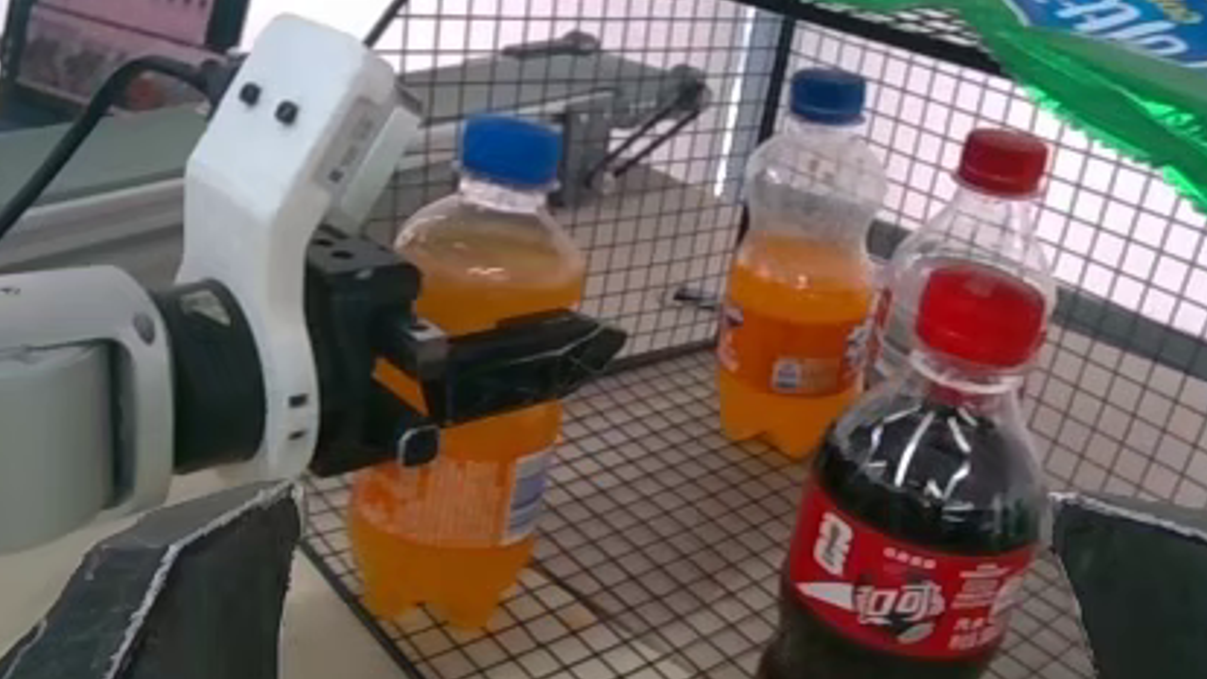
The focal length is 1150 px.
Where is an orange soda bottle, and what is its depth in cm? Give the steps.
Location: (800, 292)
Endpoints: (776, 447), (834, 70)
Apparent size = √((834 - 776)² + (447 - 70)²) = 381 px
Actual size ≈ 15.1 cm
Depth = focal length · actual size / apparent size = 1150 · 15.1 / 381 = 45.6 cm
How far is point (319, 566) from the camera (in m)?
0.395
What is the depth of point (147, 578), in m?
0.073
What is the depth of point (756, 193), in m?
0.459
